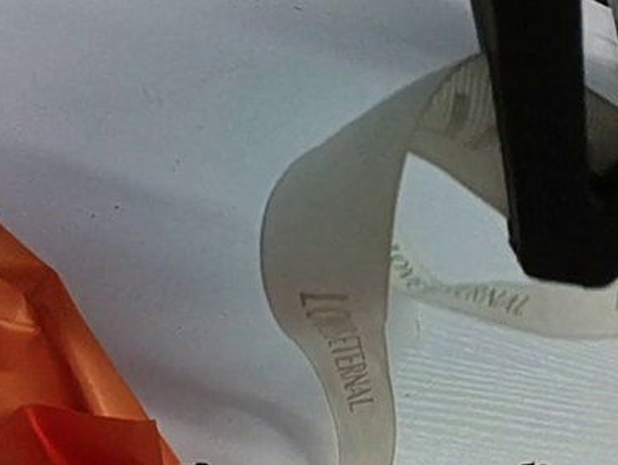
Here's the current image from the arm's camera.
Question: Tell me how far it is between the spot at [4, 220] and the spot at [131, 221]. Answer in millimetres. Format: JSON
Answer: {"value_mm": 70}

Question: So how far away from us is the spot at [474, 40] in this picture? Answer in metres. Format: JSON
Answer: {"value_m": 0.385}

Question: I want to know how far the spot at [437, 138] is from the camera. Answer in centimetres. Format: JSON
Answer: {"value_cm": 7.8}

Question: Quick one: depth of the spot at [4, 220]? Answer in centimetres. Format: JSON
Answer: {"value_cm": 26.2}

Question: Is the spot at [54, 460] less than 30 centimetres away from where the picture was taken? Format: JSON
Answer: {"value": true}

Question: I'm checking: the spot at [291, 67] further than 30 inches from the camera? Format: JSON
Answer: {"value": false}

